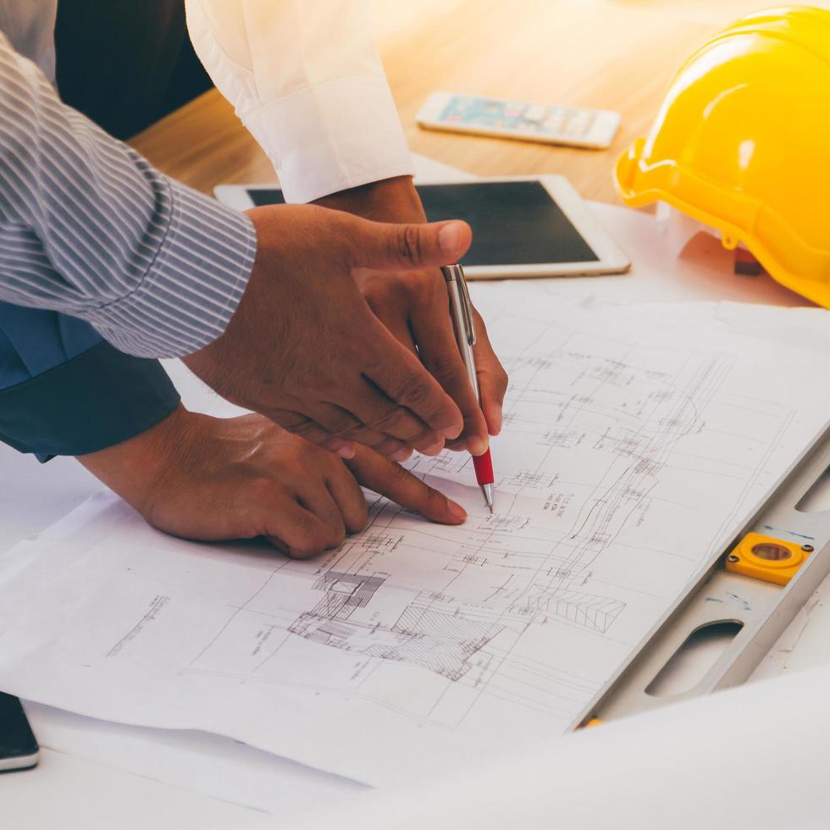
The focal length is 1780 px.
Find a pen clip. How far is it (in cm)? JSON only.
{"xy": [467, 307], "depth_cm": 92.2}
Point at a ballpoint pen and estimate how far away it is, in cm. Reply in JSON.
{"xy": [468, 361], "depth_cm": 92.1}
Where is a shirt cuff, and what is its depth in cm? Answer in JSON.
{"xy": [79, 403], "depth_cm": 90.7}
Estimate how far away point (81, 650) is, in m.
0.80
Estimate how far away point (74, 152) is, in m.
0.73
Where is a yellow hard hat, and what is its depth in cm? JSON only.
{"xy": [828, 168], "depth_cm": 107.4}
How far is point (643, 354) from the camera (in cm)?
102.0
